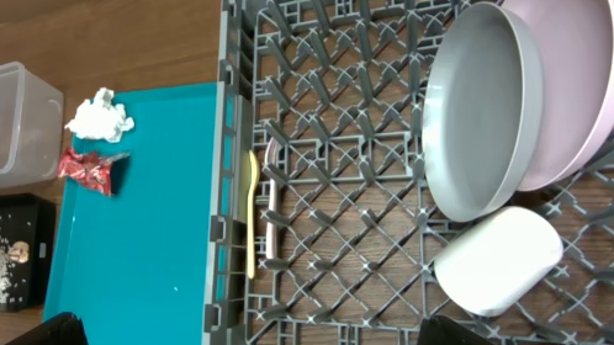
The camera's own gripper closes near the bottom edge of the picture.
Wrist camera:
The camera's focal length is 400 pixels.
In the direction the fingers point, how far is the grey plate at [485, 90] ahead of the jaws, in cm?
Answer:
28.4 centimeters forward.
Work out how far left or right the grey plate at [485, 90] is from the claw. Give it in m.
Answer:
Roughly 0.204 meters right for the grey plate at [485, 90].
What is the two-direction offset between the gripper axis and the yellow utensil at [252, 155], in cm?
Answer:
To line the gripper up with the yellow utensil at [252, 155] in its own frame, it should move 0.1 centimeters left and 10.2 centimeters down.
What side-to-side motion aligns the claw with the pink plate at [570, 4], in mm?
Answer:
Approximately 246 millimeters right.
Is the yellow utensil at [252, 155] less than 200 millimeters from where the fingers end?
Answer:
No
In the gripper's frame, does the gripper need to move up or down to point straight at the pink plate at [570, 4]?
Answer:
To aim directly at the pink plate at [570, 4], the end effector must shift, in its own frame, up.
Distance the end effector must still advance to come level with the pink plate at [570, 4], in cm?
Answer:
26.9 centimeters from the fingertips.
